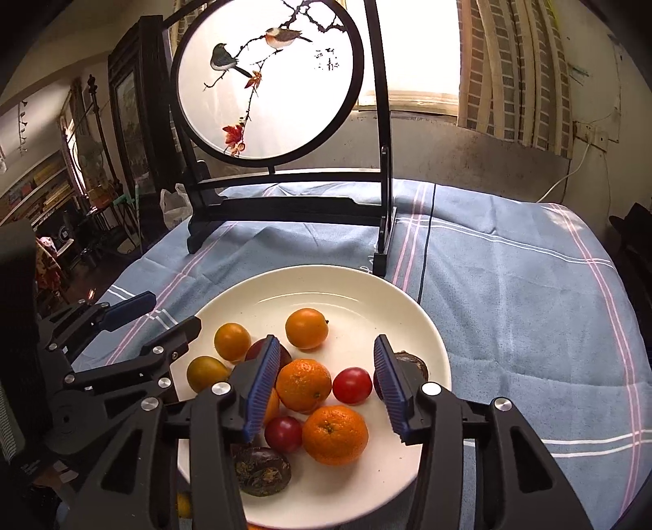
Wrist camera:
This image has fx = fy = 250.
- am i right that the spot at pixel column 169, row 351 is further from camera than the spot at pixel column 332, row 228
- no
- How far does the dark brown wrinkled fruit at column 261, row 471 lie from the point of view of this shot, in inches?
- 4.8 inches
- what is distance of the round white ceramic plate at column 351, row 294 to the camera
In inches, please.
- 10.4 inches
- Check which of the spot at pixel column 396, row 204 and the red fruit at column 353, row 385 is farther from the camera.
- the spot at pixel column 396, row 204
- What distance is the spot at pixel column 451, row 114 from the camera at, in inches?
- 26.8 inches
- From where this photo was taken, how far away is the spot at pixel column 416, row 117, in inches?
- 29.7 inches
- How far away from the viewer does the spot at pixel column 302, row 314 sit, in inches?
- 8.7 inches
